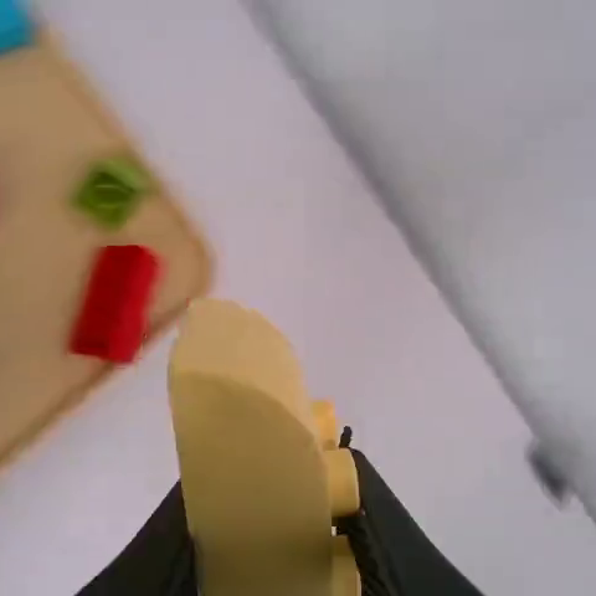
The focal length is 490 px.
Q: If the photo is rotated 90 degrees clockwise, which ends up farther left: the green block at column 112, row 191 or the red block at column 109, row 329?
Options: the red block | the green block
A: the red block
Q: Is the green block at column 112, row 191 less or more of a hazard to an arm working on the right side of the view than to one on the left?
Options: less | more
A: less
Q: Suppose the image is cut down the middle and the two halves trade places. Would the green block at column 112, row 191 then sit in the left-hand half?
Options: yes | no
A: no
